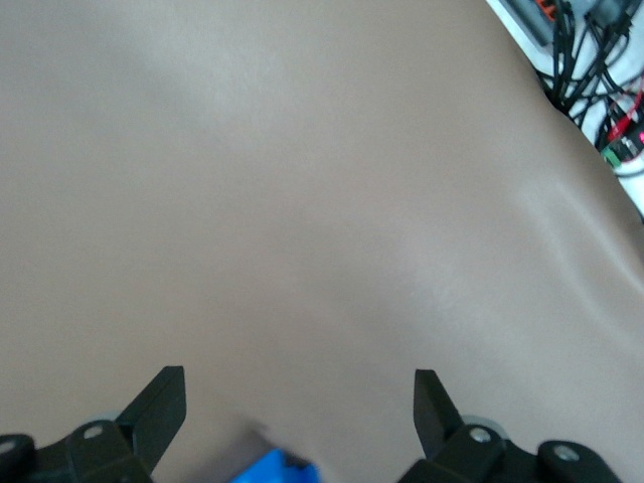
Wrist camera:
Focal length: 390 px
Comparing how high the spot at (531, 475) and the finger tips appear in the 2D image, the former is lower.
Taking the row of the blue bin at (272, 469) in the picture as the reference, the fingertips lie above it.
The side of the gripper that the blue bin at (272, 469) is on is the left.
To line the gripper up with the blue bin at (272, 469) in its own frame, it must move 9.3 in down.
